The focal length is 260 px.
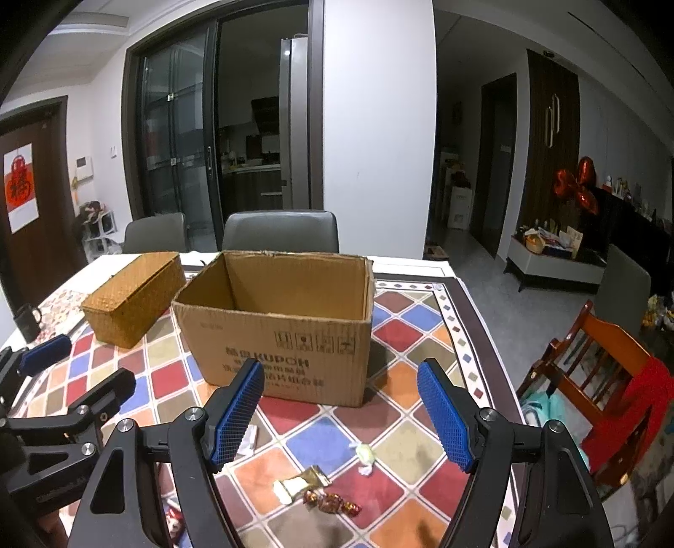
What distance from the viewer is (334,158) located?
1.253 meters

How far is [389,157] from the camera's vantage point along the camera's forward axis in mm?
1222

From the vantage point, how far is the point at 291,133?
1.375 meters

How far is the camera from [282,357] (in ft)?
0.891

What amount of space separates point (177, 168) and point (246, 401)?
196.2 cm

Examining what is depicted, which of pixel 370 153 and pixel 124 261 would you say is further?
pixel 370 153

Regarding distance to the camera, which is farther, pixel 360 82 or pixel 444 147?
pixel 444 147

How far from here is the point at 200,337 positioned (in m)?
0.276

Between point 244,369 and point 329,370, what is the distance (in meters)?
0.183

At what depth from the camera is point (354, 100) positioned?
3.520ft

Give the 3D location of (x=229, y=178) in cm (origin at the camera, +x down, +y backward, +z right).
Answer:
(-156.4, -317.2, -155.5)

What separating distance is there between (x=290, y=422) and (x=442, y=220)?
11.629 feet

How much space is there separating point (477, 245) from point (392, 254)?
1.916m

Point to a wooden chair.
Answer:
(597,380)

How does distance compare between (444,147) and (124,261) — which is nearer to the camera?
(124,261)

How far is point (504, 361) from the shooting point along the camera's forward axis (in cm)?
127.9

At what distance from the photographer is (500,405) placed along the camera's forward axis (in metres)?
0.299

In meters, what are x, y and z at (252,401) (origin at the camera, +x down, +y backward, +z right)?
(0.047, -0.098, -0.037)
